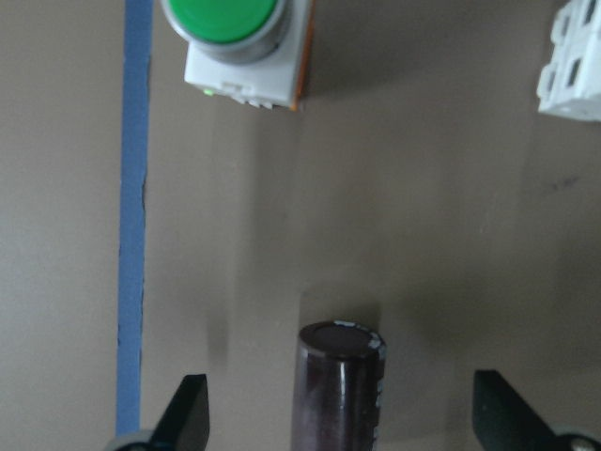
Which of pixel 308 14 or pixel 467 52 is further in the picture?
pixel 467 52

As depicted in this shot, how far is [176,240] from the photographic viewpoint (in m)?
0.16

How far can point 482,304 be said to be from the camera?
0.520 feet

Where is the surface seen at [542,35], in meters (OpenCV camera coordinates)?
(0.079, -0.063, 0.143)

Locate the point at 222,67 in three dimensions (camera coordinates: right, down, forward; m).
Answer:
(-0.022, -0.043, 0.117)

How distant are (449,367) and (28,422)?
172mm

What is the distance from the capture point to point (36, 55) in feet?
0.52

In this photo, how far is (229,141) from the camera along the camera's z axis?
6.16 inches

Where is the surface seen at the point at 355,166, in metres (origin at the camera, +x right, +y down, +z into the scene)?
(0.018, -0.021, 0.155)

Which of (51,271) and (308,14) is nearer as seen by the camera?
(308,14)

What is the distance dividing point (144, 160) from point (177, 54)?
0.130 feet

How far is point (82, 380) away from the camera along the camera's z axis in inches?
6.88

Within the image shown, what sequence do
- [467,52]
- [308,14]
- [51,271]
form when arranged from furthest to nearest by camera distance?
[51,271]
[467,52]
[308,14]

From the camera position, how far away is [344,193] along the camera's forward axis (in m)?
0.16

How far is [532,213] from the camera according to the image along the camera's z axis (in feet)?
0.50

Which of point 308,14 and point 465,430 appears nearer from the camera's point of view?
point 308,14

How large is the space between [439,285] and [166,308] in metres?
0.10

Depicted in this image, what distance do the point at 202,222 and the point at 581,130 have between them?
137mm

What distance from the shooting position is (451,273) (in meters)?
0.16

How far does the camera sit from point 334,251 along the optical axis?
16.0cm

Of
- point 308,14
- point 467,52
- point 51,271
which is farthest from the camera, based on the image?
point 51,271

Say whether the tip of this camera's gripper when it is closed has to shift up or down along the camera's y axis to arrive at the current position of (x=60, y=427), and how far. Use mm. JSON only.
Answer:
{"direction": "down", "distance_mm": 25}

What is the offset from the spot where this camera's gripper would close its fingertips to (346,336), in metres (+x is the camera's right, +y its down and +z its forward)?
(0.003, -0.020, -0.010)

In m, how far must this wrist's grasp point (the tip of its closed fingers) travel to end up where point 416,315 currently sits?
0.04

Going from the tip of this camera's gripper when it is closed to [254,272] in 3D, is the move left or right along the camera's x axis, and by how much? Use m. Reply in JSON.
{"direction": "left", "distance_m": 0.030}

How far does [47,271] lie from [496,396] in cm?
16.6

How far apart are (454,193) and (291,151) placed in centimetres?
5.9
